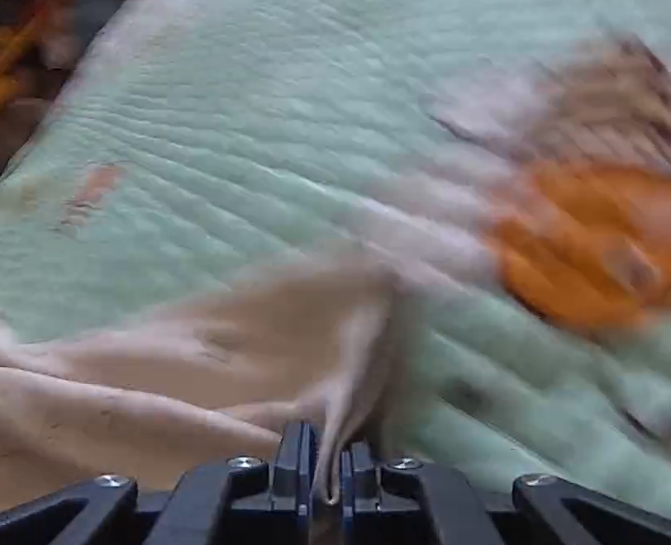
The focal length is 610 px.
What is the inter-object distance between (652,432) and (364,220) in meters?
0.148

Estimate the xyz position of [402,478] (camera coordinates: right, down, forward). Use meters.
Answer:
(0.011, 0.034, 0.097)

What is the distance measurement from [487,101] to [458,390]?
0.128 m

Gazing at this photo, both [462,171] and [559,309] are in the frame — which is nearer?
[559,309]

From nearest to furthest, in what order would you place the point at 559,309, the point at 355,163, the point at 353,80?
the point at 559,309 → the point at 355,163 → the point at 353,80

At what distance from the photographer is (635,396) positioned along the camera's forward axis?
131 mm

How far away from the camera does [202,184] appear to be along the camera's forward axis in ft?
1.317

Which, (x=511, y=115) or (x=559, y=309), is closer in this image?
(x=559, y=309)

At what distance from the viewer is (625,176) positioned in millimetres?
168

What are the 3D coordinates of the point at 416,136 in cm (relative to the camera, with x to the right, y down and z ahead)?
(3.5, -5.8, 25.8)

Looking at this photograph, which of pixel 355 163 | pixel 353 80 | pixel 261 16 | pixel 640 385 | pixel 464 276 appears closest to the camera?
pixel 640 385

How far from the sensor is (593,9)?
22.9 centimetres

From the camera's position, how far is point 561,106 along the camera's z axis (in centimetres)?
20.6

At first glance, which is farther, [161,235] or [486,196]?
[161,235]

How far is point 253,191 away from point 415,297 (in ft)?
0.545

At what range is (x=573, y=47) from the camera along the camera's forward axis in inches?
8.75

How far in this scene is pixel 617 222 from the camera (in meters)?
0.161

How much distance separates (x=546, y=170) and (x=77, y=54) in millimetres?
2564

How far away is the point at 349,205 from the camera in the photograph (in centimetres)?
26.1

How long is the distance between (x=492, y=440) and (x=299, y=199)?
0.173 m

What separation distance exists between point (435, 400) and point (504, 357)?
2.4 cm

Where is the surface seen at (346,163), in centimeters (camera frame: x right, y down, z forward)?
(0.5, -5.1, 28.6)

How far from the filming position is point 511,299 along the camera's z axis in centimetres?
17.3
